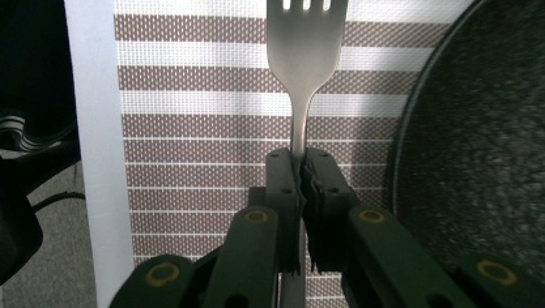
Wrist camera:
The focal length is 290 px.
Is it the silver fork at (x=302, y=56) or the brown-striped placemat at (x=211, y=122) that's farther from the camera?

brown-striped placemat

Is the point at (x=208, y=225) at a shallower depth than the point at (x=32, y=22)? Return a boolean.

true

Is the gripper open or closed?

Closed on an object

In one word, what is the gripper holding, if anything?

Fork

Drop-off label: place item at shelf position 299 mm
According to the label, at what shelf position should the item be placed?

299 mm

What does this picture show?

A dark gripper grasps a silver fork over a brown and white striped placemat, with a dark, textured round object on the right.

